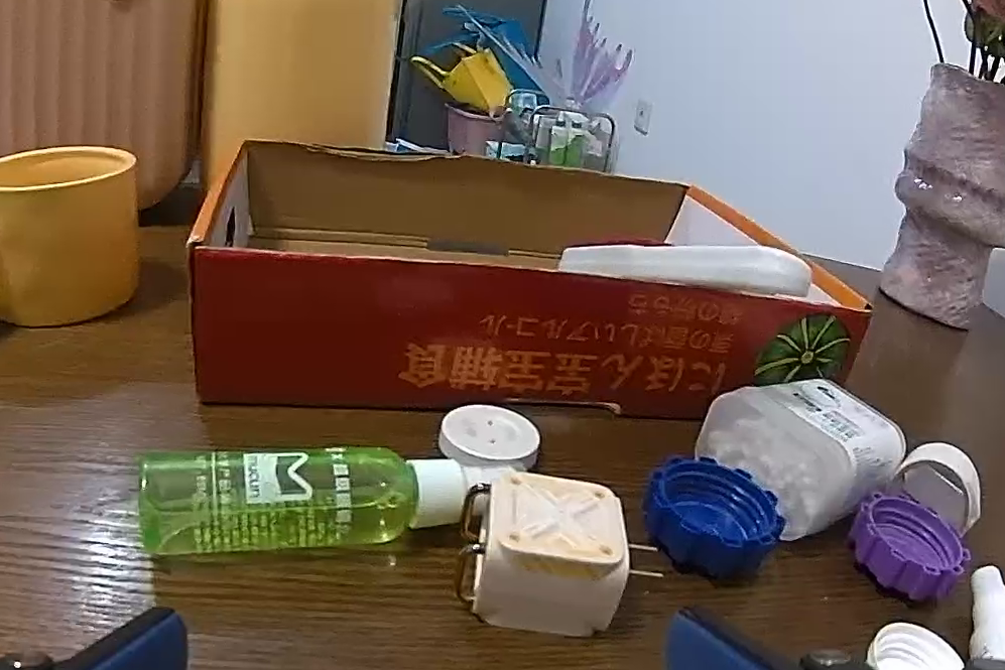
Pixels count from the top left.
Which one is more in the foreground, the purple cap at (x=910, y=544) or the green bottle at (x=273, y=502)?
The green bottle

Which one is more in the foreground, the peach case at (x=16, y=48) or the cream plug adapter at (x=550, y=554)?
The cream plug adapter

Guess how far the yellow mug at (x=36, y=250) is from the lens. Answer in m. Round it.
About 0.33 metres

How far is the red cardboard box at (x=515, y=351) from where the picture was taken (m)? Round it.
About 0.31 metres

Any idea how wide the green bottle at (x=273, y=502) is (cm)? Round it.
About 3 centimetres

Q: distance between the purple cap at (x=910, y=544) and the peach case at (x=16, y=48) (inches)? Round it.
About 23 inches

